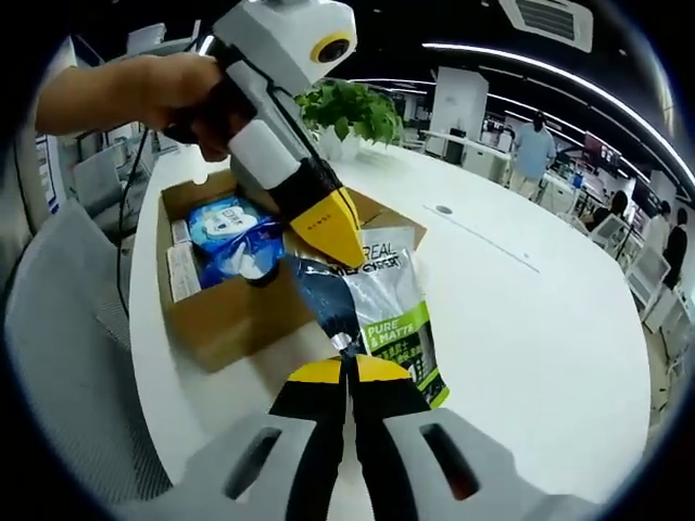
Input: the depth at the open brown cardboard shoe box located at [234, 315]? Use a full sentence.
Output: The camera is separated from the open brown cardboard shoe box located at [234, 315] by 14.7 centimeters.
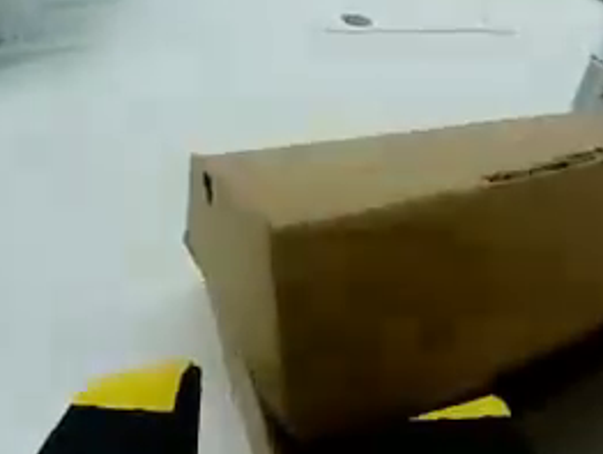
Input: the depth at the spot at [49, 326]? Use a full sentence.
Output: The camera is separated from the spot at [49, 326] by 24.5 centimeters.
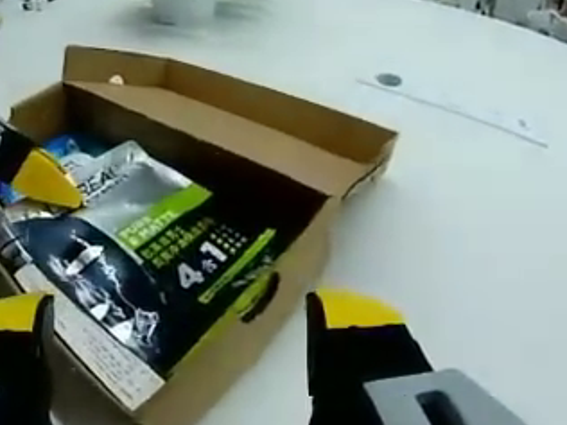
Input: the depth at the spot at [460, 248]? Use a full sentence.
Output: The camera is separated from the spot at [460, 248] by 30.5 centimeters.
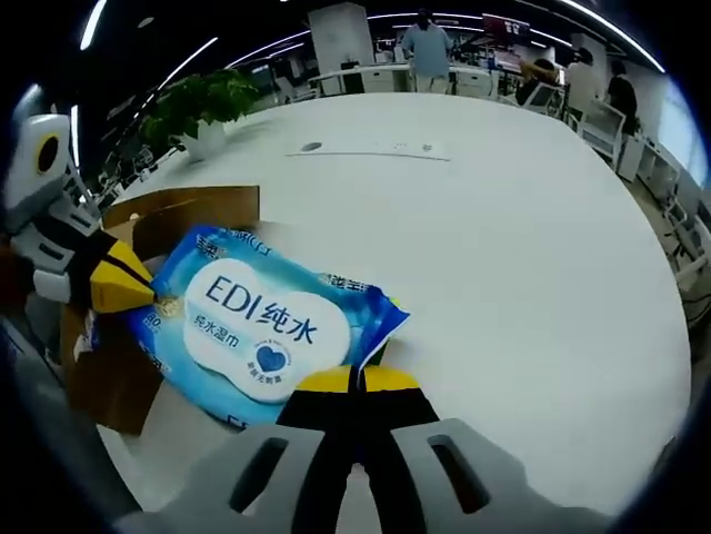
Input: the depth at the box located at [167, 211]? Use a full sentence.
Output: The camera is separated from the box located at [167, 211] by 13.3 centimeters.
